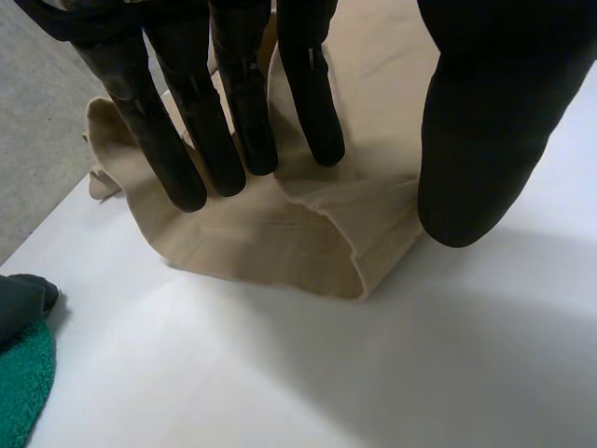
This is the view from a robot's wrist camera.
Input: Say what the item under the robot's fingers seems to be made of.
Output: It seems to be made of soft woven fabric.
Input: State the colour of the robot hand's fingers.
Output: Black
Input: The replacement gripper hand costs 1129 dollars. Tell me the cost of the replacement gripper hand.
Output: The replacement gripper hand costs 1129 dollars.
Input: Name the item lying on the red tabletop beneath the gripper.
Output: The tabletop is white, not red; a tan cloth lies there.
Input: Give the depth of the green cloth seen at (23, 383) relative to the camera.
Output: 20.4cm
Input: Estimate the distance from the camera to the spot at (37, 50).
Output: 52.5cm
